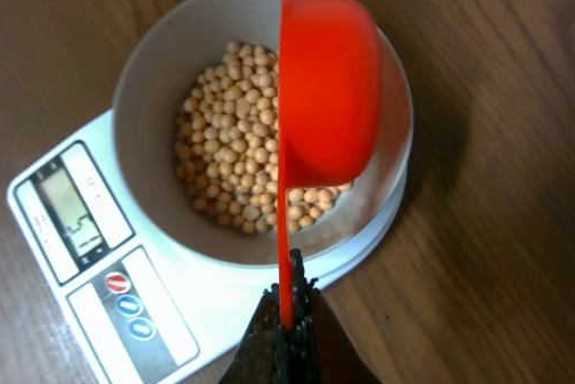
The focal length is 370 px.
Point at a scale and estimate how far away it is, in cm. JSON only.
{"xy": [157, 304], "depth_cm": 19.9}
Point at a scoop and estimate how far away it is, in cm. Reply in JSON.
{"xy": [329, 66], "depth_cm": 9.7}
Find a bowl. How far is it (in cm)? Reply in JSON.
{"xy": [229, 14], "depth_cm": 16.4}
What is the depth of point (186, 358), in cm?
19.5
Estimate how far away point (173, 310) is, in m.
0.198
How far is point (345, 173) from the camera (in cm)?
11.0
